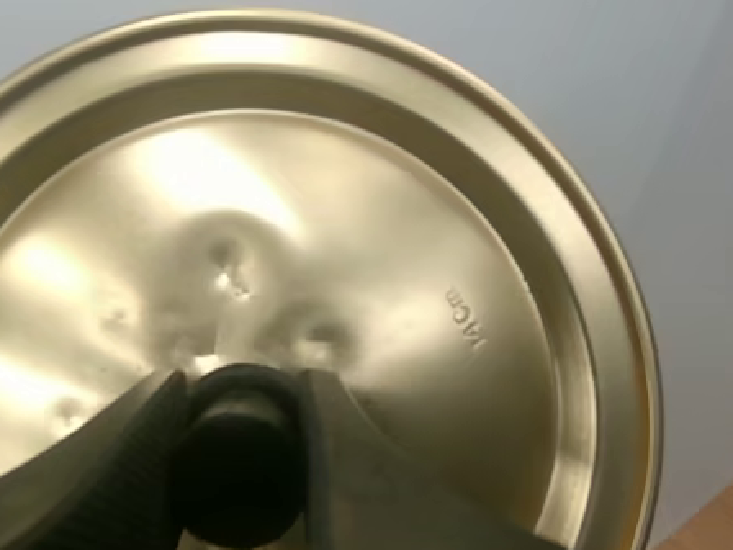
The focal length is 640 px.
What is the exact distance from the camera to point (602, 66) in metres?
0.430

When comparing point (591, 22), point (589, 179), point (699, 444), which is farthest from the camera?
point (699, 444)

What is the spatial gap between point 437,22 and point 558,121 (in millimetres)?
117

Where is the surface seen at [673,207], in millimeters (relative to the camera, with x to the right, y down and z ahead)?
(236, -53, 506)

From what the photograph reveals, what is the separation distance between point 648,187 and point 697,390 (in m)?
0.218

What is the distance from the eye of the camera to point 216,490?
10.9 cm

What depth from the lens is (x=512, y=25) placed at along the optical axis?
15.34 inches

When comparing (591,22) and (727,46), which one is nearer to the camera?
(591,22)

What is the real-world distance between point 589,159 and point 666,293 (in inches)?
6.07

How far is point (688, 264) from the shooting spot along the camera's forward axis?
21.07 inches

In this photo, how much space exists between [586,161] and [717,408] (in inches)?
12.24

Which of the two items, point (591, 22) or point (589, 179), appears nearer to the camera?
point (591, 22)

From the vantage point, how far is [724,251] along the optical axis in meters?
0.547

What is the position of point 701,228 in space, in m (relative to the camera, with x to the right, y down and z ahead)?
(0.267, -0.038, 0.527)

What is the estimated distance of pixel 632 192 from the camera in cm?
48.3

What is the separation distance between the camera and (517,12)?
1.273 feet

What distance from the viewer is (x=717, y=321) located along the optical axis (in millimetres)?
575

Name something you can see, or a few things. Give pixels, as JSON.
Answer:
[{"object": "round golden lid", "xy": [323, 234]}]
